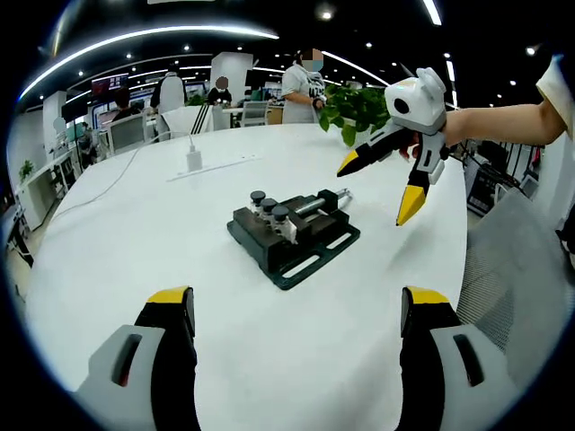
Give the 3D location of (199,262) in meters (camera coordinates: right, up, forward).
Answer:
(-0.117, -0.066, 0.206)

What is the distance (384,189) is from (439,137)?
0.260m

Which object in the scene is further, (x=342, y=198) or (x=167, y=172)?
(x=167, y=172)

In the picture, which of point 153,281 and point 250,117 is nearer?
point 153,281

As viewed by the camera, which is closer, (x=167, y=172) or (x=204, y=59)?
(x=167, y=172)

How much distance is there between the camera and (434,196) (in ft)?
1.441

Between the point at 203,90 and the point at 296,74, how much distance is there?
16.241ft

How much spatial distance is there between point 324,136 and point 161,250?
955 millimetres

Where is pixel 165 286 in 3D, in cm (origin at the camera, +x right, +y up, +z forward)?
(-14.5, -8.8, 16.6)

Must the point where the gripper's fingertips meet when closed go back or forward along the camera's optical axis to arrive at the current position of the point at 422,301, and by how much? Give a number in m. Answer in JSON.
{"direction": "back", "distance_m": 0.037}

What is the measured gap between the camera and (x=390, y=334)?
0.464 ft

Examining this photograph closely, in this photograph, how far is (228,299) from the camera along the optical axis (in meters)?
0.170

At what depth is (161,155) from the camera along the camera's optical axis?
57.4 centimetres

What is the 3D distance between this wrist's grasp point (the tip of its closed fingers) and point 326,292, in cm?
8.5

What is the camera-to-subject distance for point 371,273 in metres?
0.213

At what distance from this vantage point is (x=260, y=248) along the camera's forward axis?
19.4 cm

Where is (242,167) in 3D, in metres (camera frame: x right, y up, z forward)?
(-0.138, 0.110, 0.482)

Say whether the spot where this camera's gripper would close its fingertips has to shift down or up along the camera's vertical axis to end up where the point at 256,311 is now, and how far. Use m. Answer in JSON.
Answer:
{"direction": "down", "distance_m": 0.041}

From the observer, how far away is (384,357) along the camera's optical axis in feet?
0.395

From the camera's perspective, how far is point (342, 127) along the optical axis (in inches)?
27.78

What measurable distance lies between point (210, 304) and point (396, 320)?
19.3 centimetres

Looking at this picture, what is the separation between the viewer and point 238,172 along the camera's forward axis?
44.9cm

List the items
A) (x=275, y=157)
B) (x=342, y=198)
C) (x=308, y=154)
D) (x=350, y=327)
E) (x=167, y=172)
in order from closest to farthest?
(x=350, y=327) → (x=342, y=198) → (x=167, y=172) → (x=275, y=157) → (x=308, y=154)

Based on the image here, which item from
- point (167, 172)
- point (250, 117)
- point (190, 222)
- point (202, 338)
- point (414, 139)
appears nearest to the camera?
point (202, 338)

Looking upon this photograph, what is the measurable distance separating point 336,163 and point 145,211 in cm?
51.7

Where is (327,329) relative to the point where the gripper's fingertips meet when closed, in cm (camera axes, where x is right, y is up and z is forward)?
(2.7, -5.5, 3.5)

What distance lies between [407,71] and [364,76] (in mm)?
4194
